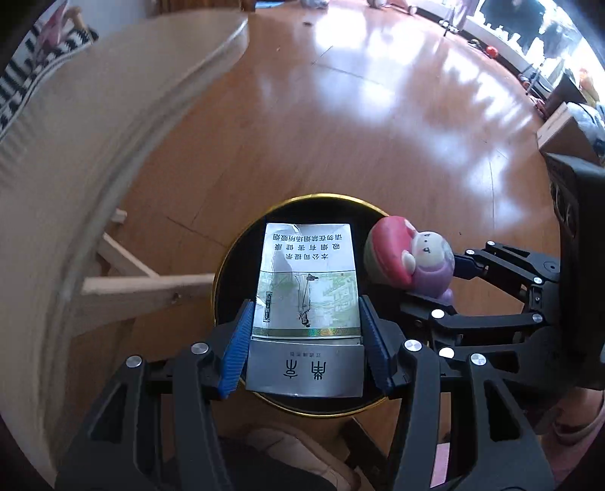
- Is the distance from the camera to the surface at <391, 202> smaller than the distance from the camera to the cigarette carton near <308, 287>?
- No
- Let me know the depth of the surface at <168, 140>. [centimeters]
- 58.5 cm
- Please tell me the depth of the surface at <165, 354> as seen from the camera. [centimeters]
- 40.7 cm
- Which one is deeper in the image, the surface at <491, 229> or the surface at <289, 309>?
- The surface at <491, 229>
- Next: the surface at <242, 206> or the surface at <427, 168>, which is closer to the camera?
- The surface at <242, 206>
